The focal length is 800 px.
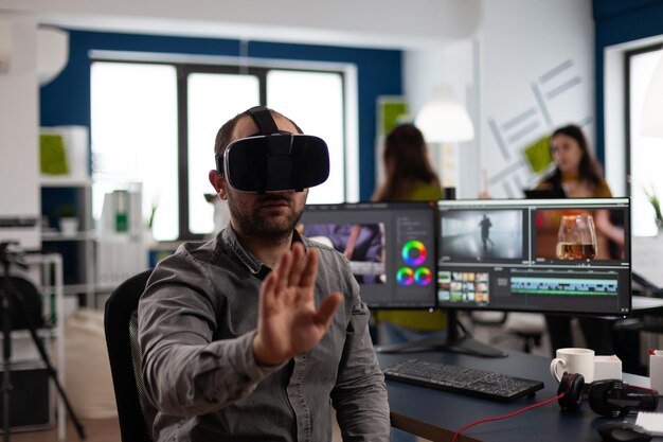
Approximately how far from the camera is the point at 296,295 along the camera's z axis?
1.08 metres

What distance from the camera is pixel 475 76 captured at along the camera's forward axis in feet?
19.6

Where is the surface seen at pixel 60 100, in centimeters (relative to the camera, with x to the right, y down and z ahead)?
(-206, -92, 613)

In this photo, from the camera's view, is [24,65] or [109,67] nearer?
[24,65]

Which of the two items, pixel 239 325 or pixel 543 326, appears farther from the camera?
pixel 543 326

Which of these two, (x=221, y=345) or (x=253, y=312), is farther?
(x=253, y=312)

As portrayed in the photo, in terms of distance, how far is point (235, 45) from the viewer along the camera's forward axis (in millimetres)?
6742

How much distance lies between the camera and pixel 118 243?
5570mm

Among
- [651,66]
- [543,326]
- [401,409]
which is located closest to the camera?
[401,409]

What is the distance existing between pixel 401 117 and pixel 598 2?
1882 millimetres

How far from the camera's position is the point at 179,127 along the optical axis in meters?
6.68

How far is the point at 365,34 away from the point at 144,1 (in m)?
1.55

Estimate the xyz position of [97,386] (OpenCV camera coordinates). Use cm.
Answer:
(-131, 93, 452)

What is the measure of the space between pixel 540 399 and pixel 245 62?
5.35m

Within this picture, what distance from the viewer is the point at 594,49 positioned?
20.2ft

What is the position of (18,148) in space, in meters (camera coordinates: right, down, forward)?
(-1.78, -0.41, 4.58)

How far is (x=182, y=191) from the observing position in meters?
6.67

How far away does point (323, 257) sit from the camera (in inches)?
65.5

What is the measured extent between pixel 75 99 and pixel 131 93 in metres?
0.50

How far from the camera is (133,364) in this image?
155cm

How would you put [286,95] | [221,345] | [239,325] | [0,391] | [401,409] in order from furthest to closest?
[286,95], [0,391], [401,409], [239,325], [221,345]

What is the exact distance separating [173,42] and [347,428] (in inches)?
212

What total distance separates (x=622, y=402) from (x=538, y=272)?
0.67m
